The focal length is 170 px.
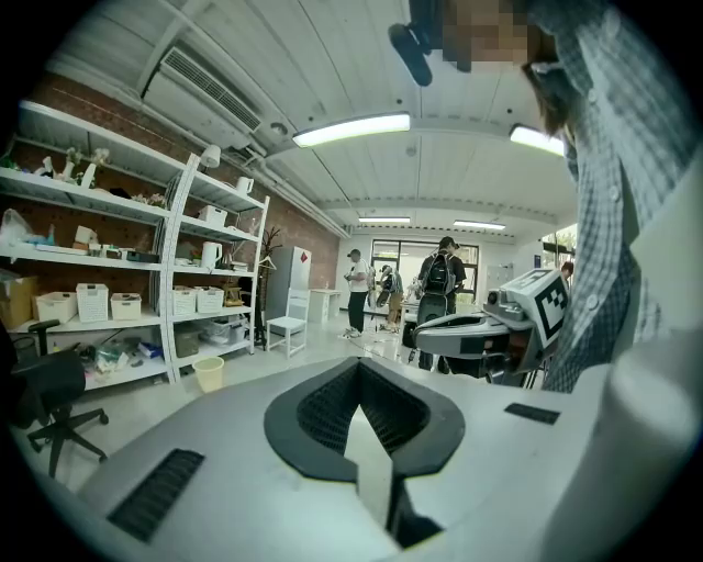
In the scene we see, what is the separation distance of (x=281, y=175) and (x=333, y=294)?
3148 mm

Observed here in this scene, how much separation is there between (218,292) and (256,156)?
184.2 cm

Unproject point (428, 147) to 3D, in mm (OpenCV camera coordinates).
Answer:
(991, -1803, 1791)

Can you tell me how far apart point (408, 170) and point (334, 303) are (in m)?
3.67

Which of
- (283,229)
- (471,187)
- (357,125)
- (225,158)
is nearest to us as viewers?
(357,125)

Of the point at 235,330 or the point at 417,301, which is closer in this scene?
the point at 235,330

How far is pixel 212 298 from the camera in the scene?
128.7 cm

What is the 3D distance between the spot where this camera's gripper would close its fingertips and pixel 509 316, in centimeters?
18.3

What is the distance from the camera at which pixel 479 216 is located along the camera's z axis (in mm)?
3491

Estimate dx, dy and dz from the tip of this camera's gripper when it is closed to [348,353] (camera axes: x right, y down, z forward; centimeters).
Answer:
(-11.1, 103.4, 221.0)

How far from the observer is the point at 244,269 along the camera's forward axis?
172.2 centimetres

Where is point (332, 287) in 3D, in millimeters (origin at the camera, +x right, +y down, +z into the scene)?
(-790, 230, 5537)

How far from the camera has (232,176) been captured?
1854 millimetres

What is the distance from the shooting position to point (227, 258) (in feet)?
5.31

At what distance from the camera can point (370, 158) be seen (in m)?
2.22

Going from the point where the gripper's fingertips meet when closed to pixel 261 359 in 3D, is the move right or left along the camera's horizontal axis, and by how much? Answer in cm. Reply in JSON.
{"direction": "left", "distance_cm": 116.2}

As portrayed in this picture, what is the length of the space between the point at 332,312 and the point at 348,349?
85.45 inches

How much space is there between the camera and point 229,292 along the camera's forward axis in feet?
6.58

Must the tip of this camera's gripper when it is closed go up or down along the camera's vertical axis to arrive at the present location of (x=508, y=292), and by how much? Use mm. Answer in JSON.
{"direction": "up", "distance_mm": 36}

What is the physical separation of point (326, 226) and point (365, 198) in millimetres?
1609

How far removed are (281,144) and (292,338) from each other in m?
3.05

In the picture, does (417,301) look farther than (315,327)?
No

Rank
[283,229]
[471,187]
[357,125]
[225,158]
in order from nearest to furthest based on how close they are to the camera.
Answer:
[357,125]
[225,158]
[471,187]
[283,229]

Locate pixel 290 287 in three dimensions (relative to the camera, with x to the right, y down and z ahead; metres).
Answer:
(-1.075, 0.113, 2.629)

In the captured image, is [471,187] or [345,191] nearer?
[471,187]

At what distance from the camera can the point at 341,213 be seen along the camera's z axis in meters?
4.61

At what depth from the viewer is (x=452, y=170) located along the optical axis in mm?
2142
